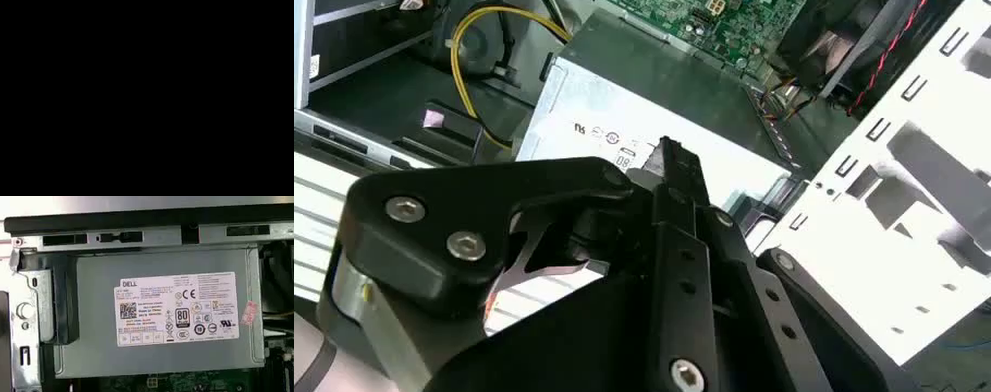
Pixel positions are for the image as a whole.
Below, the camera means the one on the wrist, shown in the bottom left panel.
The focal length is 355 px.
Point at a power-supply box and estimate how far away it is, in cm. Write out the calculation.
Position in the image: (166, 309)
Opposite edges: (76, 315), (258, 304)
Span in the image = sqrt((258 - 76)**2 + (315 - 304)**2) = 182 px
Actual span ~ 11.5 cm
Depth = focal length * actual span / span in the image = 355 * 11.5 / 182 = 22.4 cm
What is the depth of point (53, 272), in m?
0.21
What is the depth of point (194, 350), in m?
0.22
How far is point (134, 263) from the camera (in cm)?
22.4
